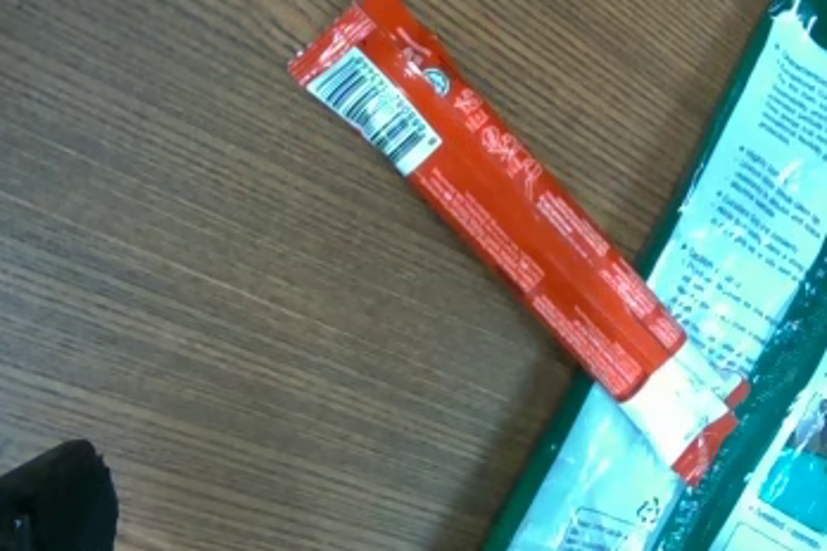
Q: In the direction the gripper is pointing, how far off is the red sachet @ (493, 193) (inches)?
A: 4.3
